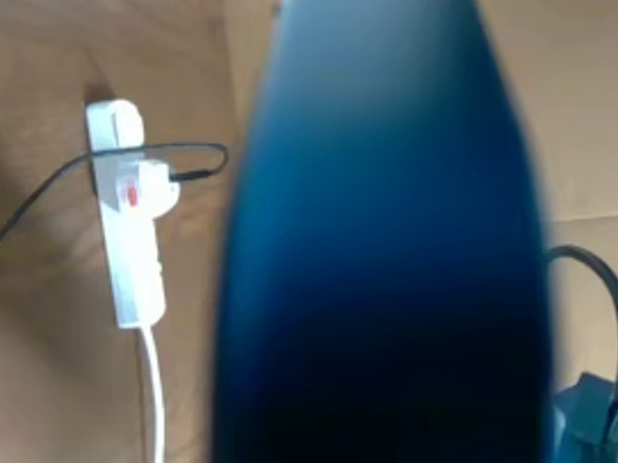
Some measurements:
What is the depth value of pixel (14, 197)? Roughly is fine. Spell it out.
=> Fifty-six centimetres.
Estimate the depth separation of pixel (242, 26) relative to pixel (183, 302). Roughly is fine. Spell it out.
=> Twenty-four centimetres.
Where along the depth axis is pixel (197, 42), counting from the camera? Roughly is fine. Spell it out.
=> Ninety-six centimetres.
Compare the depth of pixel (10, 39) and pixel (167, 17). Which is farther?
=> Pixel (167, 17).
distance from pixel (183, 302) to pixel (605, 153)? Roughly is fine. Spell it out.
=> Fifty-six centimetres.
Report the depth value at pixel (605, 153). Roughly is fine. Spell it out.
=> Ninety-four centimetres.
